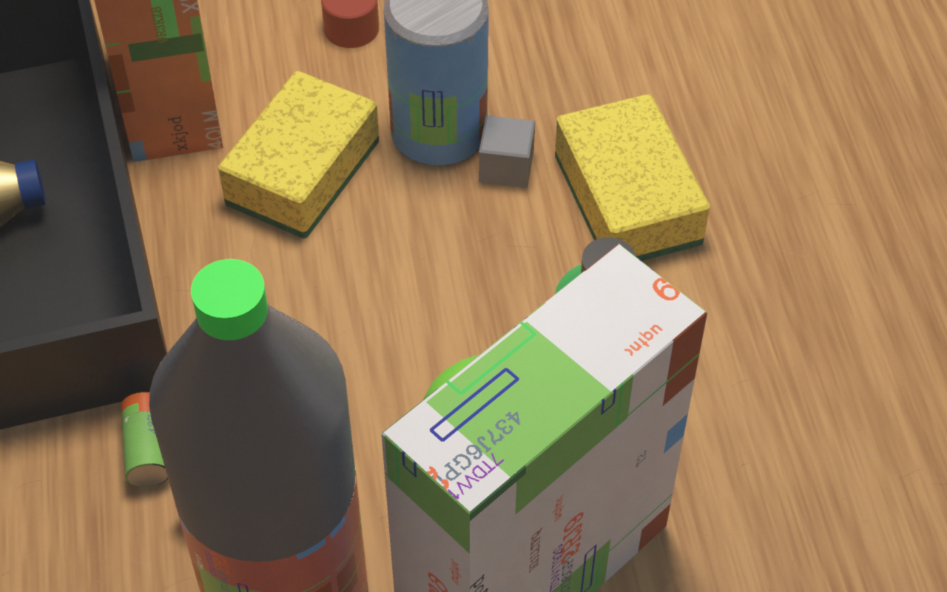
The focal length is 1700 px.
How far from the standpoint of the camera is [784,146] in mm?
1154

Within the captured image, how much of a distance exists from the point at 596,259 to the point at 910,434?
0.23m

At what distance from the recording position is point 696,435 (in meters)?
1.02

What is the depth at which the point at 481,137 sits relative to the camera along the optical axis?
3.742ft

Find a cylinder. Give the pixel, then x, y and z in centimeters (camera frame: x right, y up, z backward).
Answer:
(350,21), at (-8.6, 19.2, -118.7)

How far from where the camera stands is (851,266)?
109.4 cm

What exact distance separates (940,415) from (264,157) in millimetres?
453

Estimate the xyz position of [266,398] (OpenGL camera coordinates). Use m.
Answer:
(-0.088, -0.043, -0.720)

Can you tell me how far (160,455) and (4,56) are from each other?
35.5cm

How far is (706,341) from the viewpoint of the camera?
105.9 centimetres

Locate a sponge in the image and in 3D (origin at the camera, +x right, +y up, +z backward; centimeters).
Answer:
[300,154], at (-11.2, 9.2, -109.8)

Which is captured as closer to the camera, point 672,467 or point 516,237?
point 672,467

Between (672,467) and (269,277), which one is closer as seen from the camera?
(672,467)

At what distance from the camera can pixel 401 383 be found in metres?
1.04

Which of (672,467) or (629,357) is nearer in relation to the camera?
(629,357)

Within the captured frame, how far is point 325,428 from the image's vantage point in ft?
2.44

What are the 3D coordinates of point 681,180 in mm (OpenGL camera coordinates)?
(133, 74, -1085)

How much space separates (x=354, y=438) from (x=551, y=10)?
38.5cm

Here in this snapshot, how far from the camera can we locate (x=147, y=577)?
962 mm
